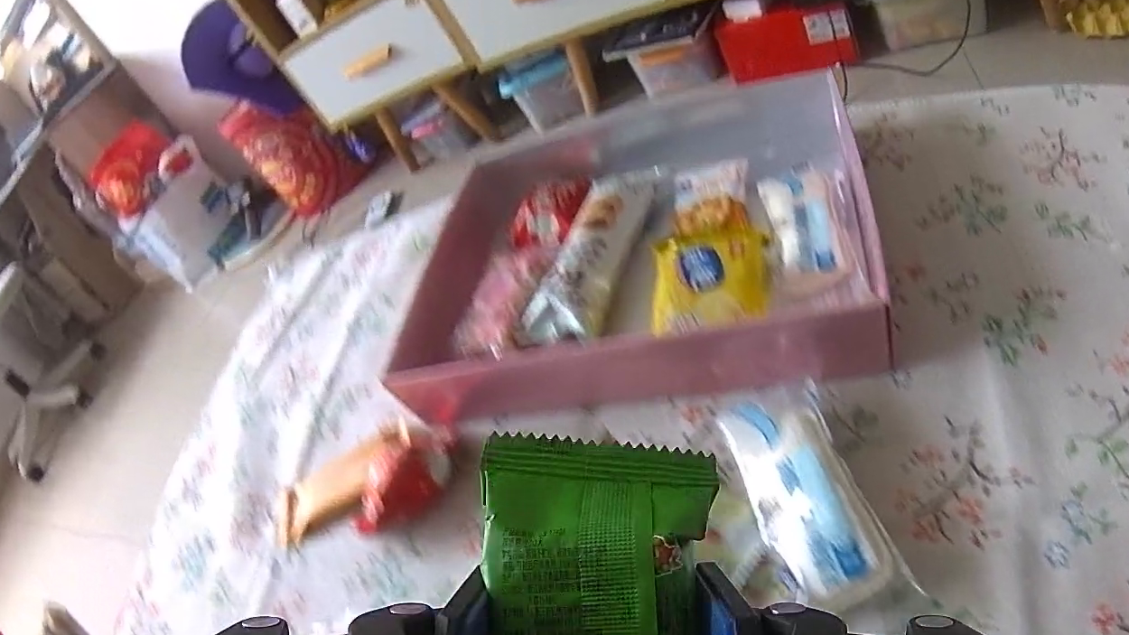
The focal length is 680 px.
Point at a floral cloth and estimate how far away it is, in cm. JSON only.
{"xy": [1085, 460], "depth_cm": 21.6}
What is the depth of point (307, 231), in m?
1.499
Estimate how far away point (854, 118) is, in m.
0.386
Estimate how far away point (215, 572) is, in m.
0.397
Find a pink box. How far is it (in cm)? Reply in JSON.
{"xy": [779, 125], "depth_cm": 38.6}
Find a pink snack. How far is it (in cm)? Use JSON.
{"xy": [493, 317], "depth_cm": 36.4}
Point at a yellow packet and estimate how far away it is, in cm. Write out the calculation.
Position in the image: (709, 275)
Opposite edges: (655, 287), (765, 273)
Span in the image = sqrt((765 - 655)^2 + (287 - 273)^2) = 111 px
Actual span ≈ 5.5 cm
Depth = focal length * actual span / span in the image = 680 * 5.5 / 111 = 33.7 cm
